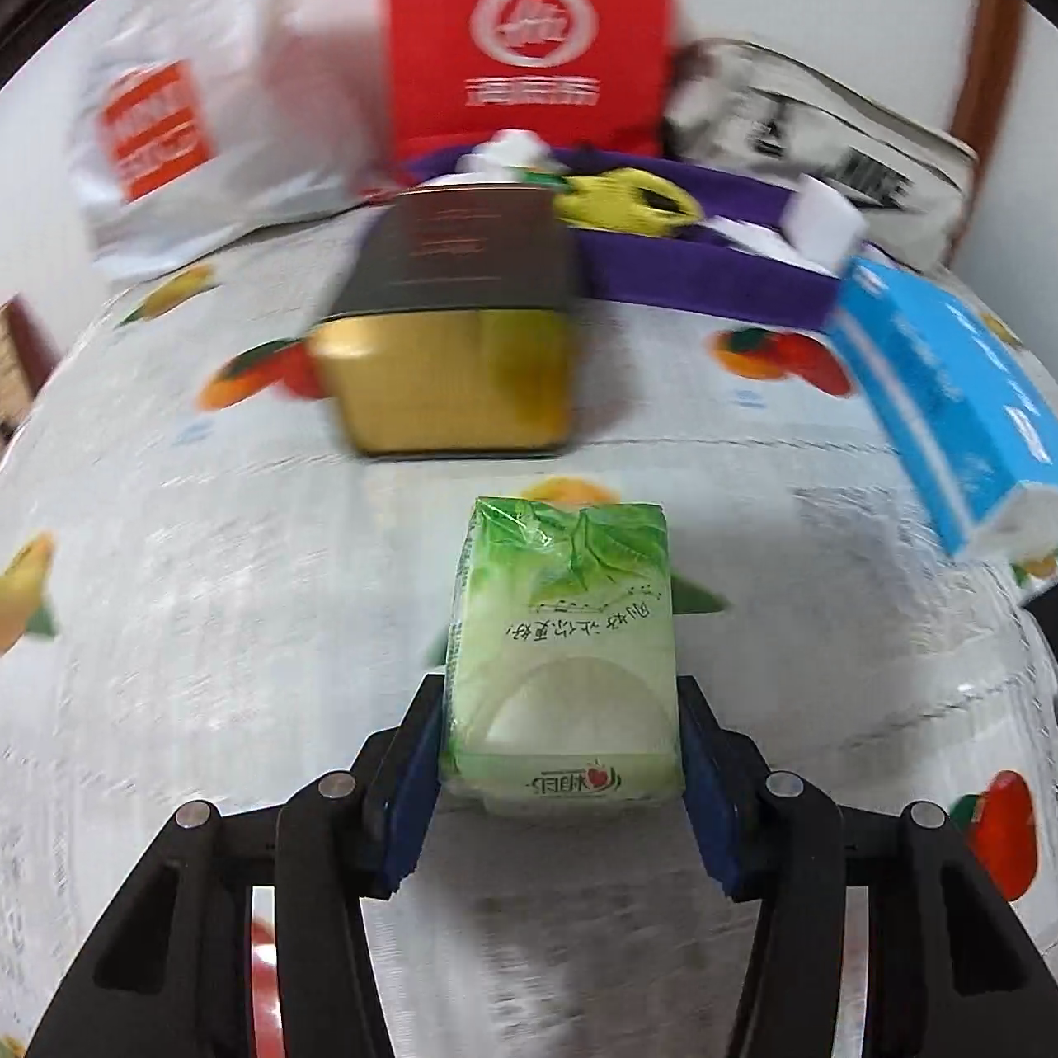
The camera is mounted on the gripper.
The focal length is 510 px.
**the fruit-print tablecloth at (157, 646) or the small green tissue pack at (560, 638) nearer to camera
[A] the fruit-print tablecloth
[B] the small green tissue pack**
B

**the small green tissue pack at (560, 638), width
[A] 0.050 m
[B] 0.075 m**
A

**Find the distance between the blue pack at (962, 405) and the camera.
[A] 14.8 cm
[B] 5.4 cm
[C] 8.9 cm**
A

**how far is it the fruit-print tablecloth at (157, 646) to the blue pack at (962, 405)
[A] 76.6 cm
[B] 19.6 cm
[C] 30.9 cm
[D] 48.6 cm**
C

